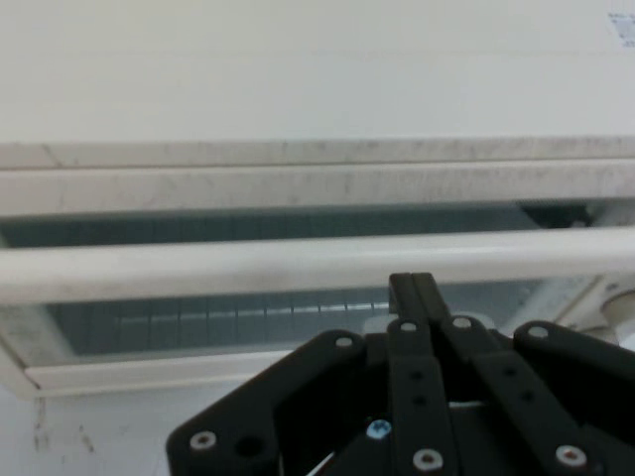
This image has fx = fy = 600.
Please tell me the depth of the handle bar at x=248, y=265 as seen from the camera. (in m) Round it. Just the number.
0.23
The spot at pixel x=318, y=70 is how far from the camera? (in m) Round it. Just the number.
0.26
Guess how far the spot at pixel x=339, y=111 is from the lens. (in m) Round it. Just the number.
0.25
Does the spot at pixel x=38, y=252 appear closer to the camera than the spot at pixel x=226, y=198 in this picture?
yep
